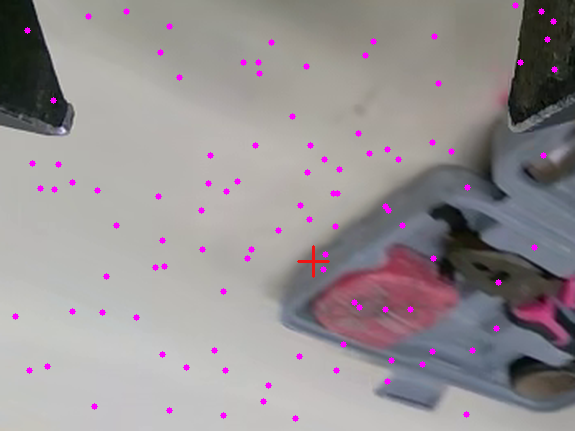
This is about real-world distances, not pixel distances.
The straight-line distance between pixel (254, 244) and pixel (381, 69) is 0.103 m.
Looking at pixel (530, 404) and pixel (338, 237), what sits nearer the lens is pixel (338, 237).
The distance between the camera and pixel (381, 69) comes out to 0.201 m.
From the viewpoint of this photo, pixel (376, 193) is 0.245 m away.
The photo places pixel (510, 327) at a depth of 0.302 m.
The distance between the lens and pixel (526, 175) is 0.216 m.
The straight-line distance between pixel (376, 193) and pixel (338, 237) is 0.031 m.
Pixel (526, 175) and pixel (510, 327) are 0.111 m apart.
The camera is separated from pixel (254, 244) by 0.273 m.
